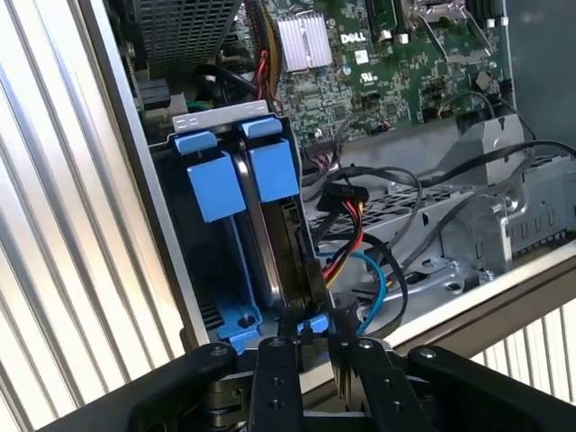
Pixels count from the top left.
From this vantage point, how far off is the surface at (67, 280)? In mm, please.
It's roughly 293 mm from the lens.
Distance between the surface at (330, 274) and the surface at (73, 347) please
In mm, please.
About 248 mm apart.
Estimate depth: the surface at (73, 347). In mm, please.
Looks like 300 mm.
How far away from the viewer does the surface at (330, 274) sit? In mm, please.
The camera is 187 mm from the surface at (330, 274).
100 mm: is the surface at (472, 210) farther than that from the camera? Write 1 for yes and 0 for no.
1
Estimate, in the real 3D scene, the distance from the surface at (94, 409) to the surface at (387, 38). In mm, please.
Looks like 355 mm.
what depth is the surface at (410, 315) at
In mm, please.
203 mm or so.
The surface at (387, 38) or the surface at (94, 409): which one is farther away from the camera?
The surface at (387, 38) is farther.
